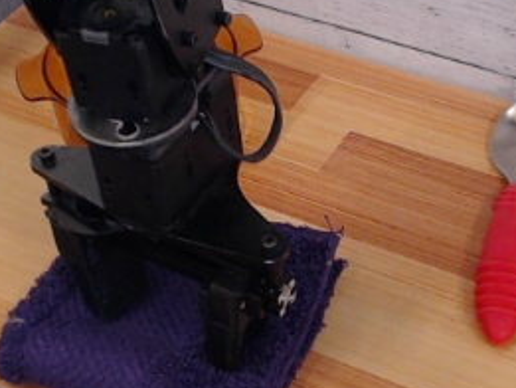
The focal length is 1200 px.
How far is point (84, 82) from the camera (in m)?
0.351
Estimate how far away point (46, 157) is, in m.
0.419
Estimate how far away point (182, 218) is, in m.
0.391
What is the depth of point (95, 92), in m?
0.353
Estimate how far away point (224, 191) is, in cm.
40.2
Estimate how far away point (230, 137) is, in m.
0.401
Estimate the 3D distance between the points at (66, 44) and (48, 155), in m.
0.085
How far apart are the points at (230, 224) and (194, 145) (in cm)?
2.9
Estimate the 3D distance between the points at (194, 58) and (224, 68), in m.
0.031
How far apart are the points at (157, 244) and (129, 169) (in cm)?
4.6
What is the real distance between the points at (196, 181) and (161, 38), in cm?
6.9
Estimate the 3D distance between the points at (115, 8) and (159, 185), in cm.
5.8
